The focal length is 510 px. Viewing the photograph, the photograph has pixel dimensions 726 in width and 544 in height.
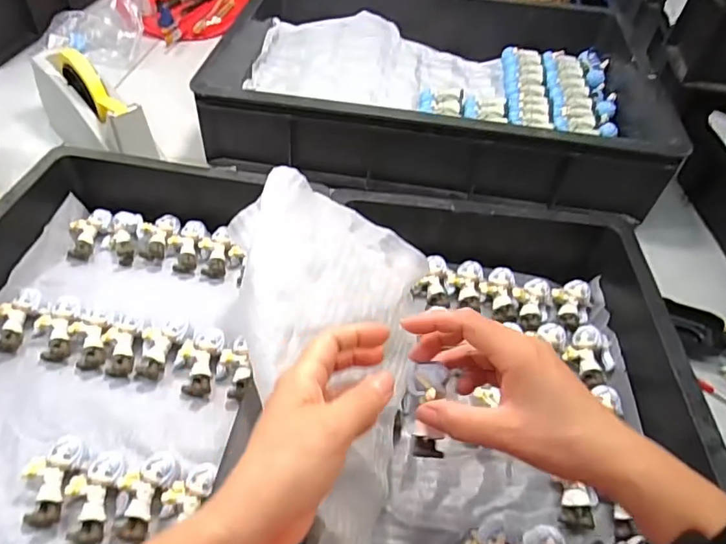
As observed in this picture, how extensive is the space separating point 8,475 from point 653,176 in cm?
67.3

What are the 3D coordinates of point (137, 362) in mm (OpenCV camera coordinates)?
(-207, 83, 456)

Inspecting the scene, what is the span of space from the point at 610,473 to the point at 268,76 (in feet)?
2.258

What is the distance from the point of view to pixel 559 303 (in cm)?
54.7

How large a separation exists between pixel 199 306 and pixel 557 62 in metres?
0.665

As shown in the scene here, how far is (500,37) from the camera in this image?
2.724ft

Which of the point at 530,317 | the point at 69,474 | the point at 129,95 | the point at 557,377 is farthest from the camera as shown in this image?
the point at 129,95

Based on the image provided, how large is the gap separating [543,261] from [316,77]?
16.82 inches

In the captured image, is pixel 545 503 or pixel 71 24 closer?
pixel 545 503

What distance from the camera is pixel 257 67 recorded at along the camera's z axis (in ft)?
2.539

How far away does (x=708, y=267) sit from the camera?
0.637 metres

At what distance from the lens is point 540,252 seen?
1.882ft

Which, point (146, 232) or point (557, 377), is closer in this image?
point (557, 377)

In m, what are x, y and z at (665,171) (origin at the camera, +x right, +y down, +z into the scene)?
(0.324, -0.107, 0.562)

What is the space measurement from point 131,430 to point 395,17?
2.429 feet

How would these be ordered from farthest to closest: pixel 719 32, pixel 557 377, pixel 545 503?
pixel 719 32
pixel 545 503
pixel 557 377

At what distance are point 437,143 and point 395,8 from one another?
0.353 m

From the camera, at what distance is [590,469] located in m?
0.280

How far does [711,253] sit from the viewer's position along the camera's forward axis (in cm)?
63.6

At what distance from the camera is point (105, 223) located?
550mm

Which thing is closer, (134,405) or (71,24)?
(134,405)

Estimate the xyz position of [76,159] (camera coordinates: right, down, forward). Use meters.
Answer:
(-0.304, -0.119, 0.529)

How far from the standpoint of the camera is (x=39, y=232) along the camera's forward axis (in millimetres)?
509
